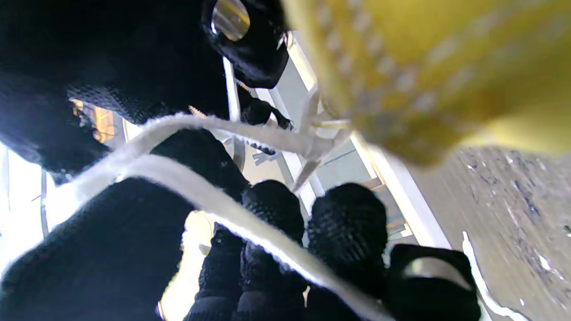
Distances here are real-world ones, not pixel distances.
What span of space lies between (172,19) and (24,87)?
5.5cm

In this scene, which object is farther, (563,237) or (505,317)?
(505,317)

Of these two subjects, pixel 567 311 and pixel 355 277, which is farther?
pixel 567 311

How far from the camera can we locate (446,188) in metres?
0.26

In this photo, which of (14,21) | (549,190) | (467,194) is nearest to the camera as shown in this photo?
(14,21)

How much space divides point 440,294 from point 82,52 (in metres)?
0.14

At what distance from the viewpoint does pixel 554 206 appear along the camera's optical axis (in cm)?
11.9

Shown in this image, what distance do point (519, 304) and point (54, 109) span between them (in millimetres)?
302

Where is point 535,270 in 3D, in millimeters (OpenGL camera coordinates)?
(143, -63, -159)

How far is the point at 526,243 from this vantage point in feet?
0.51

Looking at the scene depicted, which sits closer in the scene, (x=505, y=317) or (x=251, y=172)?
(x=505, y=317)

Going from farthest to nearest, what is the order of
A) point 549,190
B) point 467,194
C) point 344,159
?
point 344,159 → point 467,194 → point 549,190

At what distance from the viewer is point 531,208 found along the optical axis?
0.14m

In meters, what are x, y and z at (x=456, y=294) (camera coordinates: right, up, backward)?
(0.047, -0.037, -0.077)

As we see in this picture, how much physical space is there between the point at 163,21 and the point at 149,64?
1.7cm

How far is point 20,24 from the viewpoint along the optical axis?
8.6 centimetres

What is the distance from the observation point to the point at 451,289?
3.04 inches

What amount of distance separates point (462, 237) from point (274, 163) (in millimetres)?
327

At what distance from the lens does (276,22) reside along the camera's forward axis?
0.346 ft

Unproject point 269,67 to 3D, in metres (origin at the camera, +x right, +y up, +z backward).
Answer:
(-0.006, 0.035, -0.111)

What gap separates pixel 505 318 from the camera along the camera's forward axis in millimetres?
247

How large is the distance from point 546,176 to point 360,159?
36.5 cm

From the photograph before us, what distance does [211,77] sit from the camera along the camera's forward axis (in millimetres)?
126
